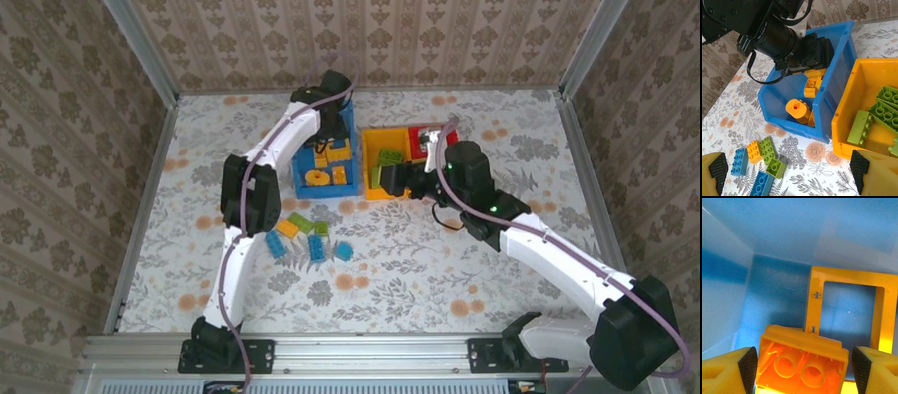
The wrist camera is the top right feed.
How far are the fingers' ends from the yellow bin at x=843, y=114? Reply in plain English.
=> The separation between the fingertips and the yellow bin at x=843, y=114 measures 199 mm.
